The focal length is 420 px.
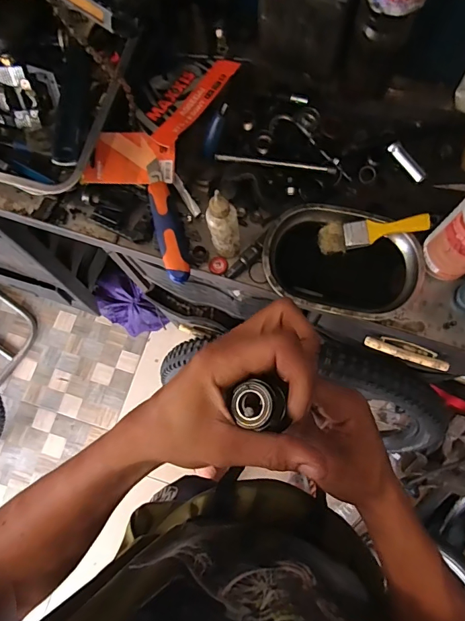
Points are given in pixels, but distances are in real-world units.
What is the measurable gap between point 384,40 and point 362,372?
1.655 ft

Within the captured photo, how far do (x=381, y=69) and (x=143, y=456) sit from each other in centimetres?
61.3

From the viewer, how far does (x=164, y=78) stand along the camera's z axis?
65.4 centimetres

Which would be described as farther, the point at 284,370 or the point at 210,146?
the point at 210,146

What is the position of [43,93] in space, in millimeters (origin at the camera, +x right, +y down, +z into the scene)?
(-253, -292, 590)

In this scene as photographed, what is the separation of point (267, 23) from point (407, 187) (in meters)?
0.310

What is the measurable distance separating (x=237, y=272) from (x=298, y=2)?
35.8 cm

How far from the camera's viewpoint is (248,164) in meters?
0.627

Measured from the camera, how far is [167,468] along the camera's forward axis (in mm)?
782

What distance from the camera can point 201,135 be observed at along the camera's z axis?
0.621 metres

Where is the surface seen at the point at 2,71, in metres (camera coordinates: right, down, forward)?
(-0.291, -0.303, 0.562)

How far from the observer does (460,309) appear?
1.906 ft

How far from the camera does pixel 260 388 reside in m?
0.242

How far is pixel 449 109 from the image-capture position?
0.652 m

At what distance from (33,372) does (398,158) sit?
1339 mm

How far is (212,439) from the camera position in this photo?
0.243 meters

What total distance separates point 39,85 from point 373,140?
47.8cm

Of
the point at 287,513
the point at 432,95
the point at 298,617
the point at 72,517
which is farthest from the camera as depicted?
the point at 432,95

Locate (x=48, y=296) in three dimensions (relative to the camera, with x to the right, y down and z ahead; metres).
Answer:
(-0.546, -0.041, 1.285)

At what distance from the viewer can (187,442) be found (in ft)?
0.814

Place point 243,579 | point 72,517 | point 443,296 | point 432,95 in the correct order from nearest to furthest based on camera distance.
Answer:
point 72,517
point 243,579
point 443,296
point 432,95

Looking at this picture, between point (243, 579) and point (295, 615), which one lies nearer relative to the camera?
point (295, 615)
